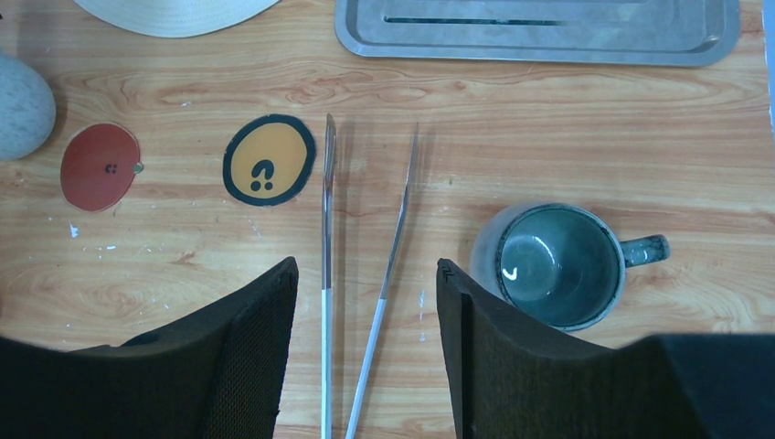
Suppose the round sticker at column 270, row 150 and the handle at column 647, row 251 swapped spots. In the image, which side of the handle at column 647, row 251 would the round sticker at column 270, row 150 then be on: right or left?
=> right
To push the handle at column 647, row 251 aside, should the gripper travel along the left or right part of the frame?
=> right
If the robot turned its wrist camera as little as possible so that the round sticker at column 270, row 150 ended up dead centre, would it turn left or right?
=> left
